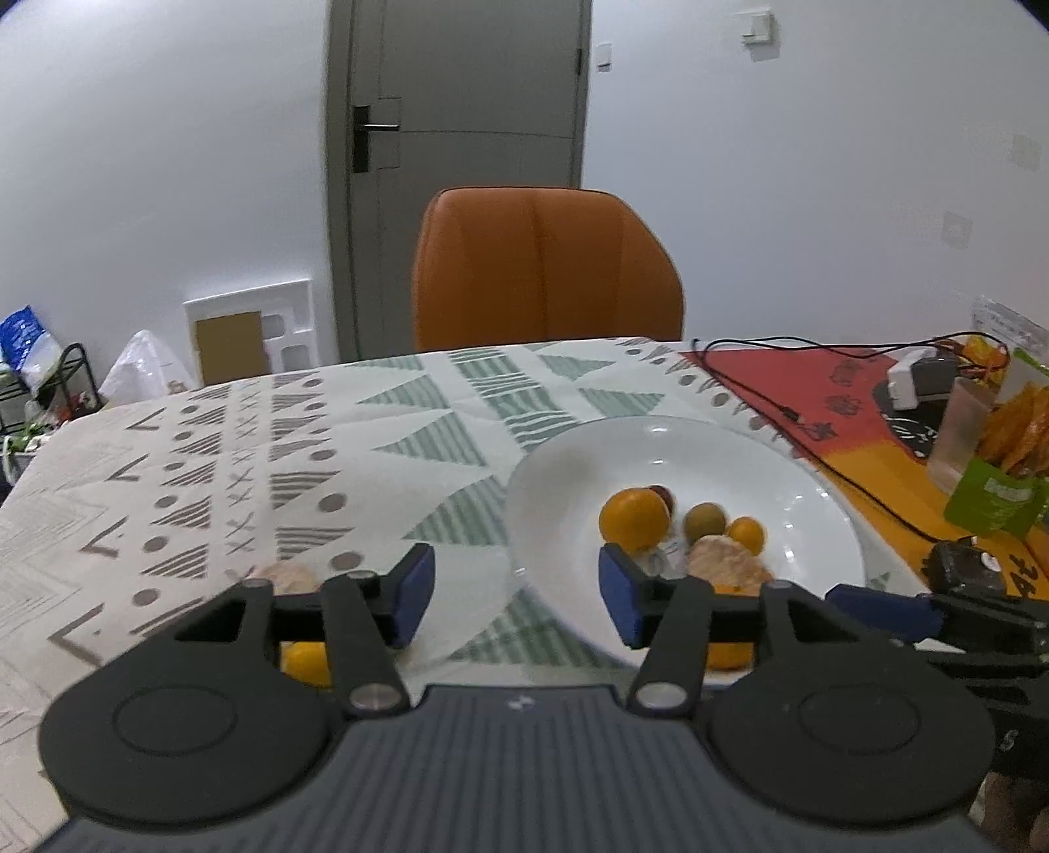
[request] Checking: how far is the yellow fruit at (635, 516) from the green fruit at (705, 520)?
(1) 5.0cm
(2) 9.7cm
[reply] 1
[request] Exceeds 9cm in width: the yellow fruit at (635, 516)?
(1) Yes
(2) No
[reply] 2
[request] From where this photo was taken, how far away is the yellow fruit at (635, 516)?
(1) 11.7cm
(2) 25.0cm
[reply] 2
